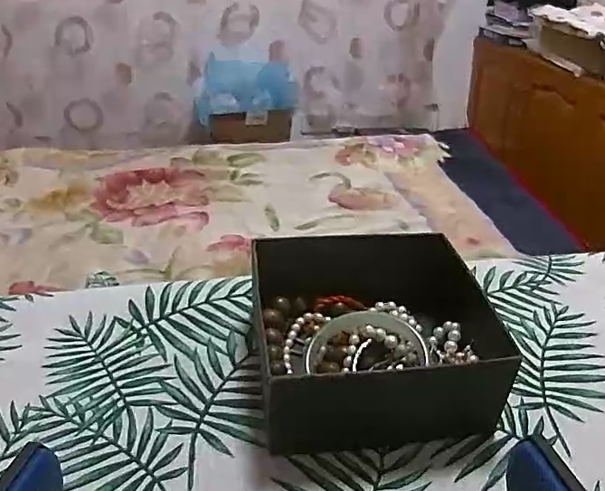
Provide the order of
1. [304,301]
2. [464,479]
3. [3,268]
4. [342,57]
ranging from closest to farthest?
[464,479] < [304,301] < [3,268] < [342,57]

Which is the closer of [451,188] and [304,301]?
[304,301]

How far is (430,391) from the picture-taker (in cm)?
25.7

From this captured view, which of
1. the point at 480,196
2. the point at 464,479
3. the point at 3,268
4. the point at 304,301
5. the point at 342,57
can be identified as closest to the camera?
the point at 464,479

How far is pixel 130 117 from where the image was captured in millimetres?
2043

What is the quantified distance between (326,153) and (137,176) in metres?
0.479

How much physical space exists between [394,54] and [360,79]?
175 millimetres

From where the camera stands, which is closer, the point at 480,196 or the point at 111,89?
the point at 480,196

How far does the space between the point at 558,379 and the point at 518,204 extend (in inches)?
38.29

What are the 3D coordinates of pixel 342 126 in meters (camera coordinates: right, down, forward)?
(0.163, -0.488, 2.240)

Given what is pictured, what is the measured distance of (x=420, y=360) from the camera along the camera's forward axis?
0.968 feet

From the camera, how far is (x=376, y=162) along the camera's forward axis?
140.1 centimetres

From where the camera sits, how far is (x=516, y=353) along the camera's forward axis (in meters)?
0.260

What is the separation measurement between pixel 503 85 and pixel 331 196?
4.030 feet

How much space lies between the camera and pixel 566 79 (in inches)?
66.72

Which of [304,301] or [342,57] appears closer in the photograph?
[304,301]

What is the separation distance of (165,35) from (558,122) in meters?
1.449

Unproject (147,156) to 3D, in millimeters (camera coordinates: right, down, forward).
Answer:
(-393, -230, 1377)

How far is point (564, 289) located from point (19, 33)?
2026mm

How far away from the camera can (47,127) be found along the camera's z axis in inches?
77.19

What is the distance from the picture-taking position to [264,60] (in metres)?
2.082

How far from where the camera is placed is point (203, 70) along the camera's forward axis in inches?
80.60

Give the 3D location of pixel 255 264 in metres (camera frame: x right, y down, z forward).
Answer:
(-0.027, 0.011, 0.323)
